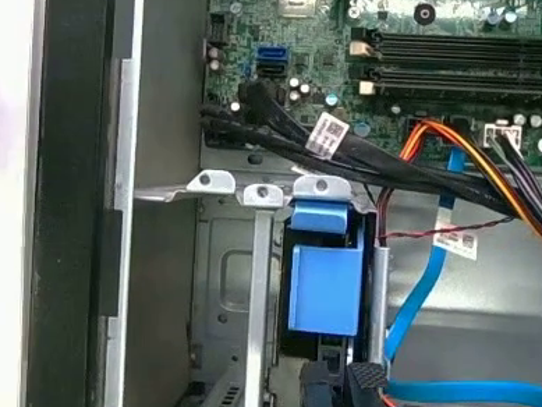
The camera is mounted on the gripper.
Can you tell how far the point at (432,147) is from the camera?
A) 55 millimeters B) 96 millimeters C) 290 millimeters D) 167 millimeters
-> C
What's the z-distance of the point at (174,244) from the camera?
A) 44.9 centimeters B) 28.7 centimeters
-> B
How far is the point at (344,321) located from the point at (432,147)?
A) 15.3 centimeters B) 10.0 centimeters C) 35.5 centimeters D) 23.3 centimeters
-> A
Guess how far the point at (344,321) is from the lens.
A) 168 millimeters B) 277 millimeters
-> A
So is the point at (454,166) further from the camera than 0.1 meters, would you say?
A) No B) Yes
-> B
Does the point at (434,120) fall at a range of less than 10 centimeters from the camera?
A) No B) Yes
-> A
